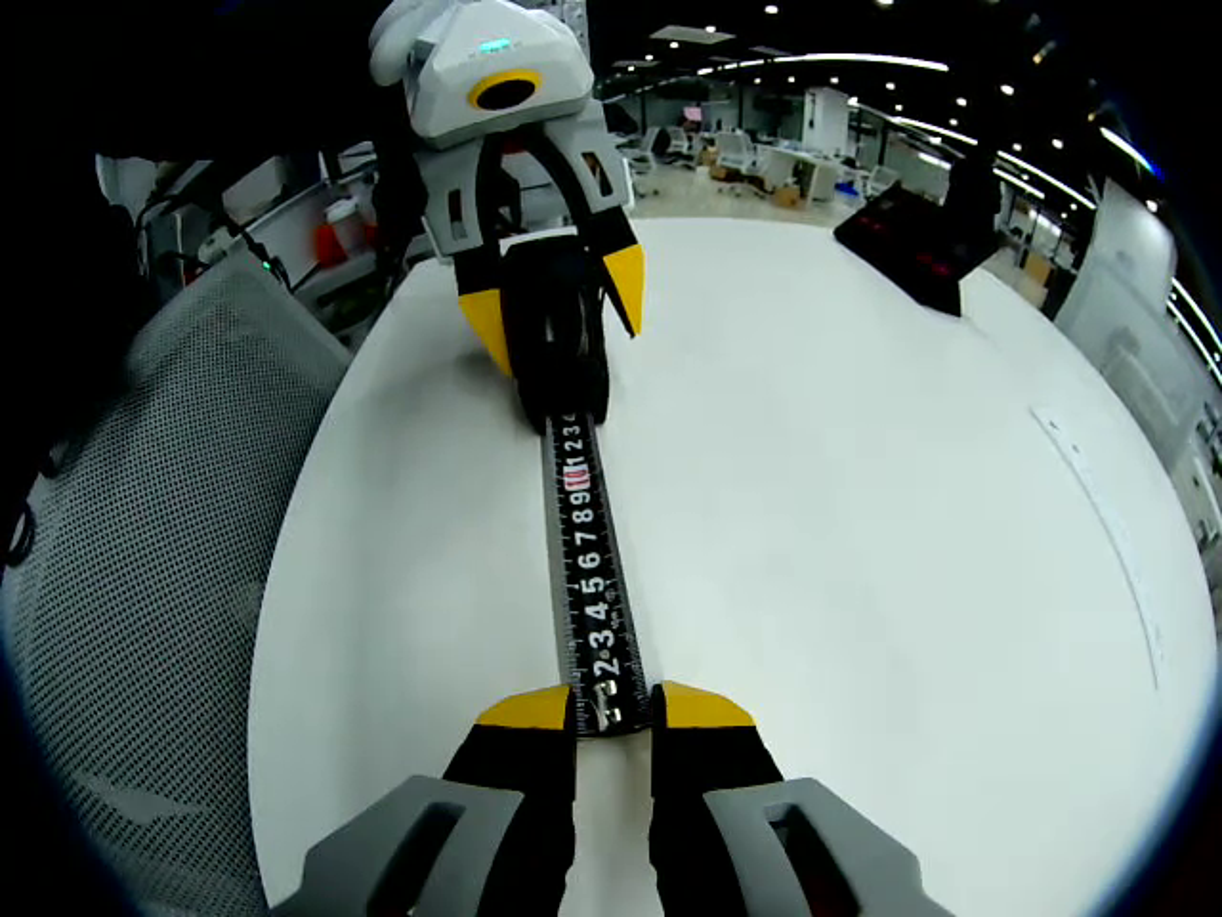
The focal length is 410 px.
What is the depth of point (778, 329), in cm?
24.0
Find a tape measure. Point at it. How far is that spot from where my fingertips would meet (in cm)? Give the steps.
Where the fingertips would meet: pixel (628, 669), depth ≈ 12.5 cm
Tape measure: pixel (600, 658), depth ≈ 11.8 cm
Forward = object depth - fingertip depth = 11.8 - 12.5 = -0.7 cm
Right of the fingertips ≈ -0.9 cm
Down from the fingertips ≈ -0.8 cm
Distance = √(forward² + right² + down²) = √((-0.7)² + (-0.9)² + (-0.8)²) = 1.4 cm
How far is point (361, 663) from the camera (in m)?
0.13
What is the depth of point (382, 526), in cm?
16.6
